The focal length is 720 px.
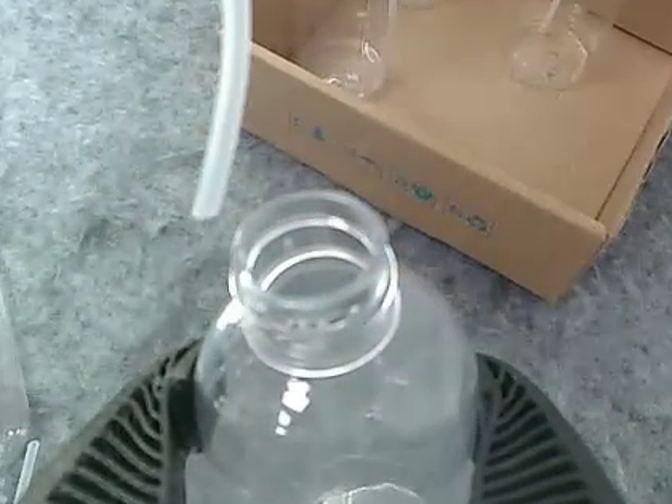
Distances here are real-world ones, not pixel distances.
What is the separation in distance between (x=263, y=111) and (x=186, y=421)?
187 mm

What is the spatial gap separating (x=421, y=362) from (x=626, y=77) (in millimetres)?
259

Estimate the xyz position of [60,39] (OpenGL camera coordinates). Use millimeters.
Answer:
(-123, 95, -323)

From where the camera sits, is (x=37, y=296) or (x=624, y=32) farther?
(x=624, y=32)

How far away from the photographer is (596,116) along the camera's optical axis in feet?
1.027

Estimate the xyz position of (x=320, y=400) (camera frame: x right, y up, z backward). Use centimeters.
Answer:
(-0.2, -2.2, -10.9)

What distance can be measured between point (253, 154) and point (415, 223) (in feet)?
0.237

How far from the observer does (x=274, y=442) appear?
11.2cm

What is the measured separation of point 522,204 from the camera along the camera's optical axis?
0.235 m

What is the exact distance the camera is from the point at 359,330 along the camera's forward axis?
103mm

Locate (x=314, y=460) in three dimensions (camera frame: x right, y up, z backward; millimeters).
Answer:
(-3, -32, -113)

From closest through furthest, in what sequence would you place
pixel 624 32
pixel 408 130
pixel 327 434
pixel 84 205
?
1. pixel 327 434
2. pixel 408 130
3. pixel 84 205
4. pixel 624 32

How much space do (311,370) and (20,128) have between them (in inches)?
9.42

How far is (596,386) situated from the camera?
25.7 cm

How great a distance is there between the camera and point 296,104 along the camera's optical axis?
0.267m

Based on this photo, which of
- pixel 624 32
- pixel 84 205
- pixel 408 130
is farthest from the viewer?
pixel 624 32

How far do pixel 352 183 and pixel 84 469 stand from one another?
0.204 m

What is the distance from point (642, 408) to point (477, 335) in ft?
0.204

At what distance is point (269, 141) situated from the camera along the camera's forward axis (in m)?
0.297

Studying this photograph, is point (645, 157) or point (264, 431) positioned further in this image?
point (645, 157)

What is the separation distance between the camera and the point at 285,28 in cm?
29.9

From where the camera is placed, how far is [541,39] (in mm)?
329

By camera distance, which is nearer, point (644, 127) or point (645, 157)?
point (645, 157)
